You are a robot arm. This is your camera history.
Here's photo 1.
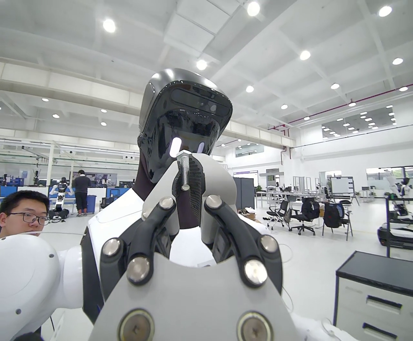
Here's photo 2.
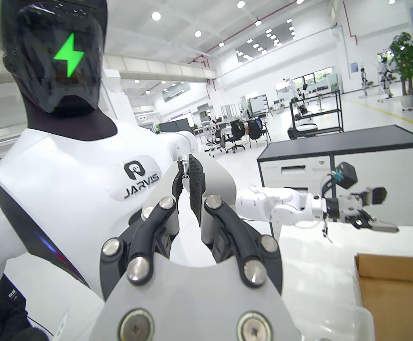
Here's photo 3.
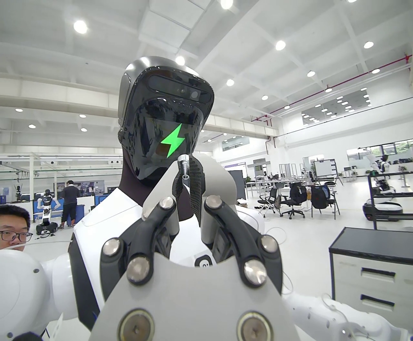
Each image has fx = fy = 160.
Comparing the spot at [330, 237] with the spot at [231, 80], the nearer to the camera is the spot at [330, 237].
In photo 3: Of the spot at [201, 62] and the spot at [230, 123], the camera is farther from the spot at [230, 123].
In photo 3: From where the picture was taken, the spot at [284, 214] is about 14 ft away.
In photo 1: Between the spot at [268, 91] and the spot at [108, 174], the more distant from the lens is the spot at [108, 174].
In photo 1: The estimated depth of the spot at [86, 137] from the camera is 21 ft.
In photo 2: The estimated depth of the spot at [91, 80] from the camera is 1 ft.
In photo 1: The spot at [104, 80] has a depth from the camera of 14 ft.
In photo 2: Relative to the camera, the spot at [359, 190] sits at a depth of 2 ft.
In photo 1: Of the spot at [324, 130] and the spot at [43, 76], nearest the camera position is the spot at [43, 76].
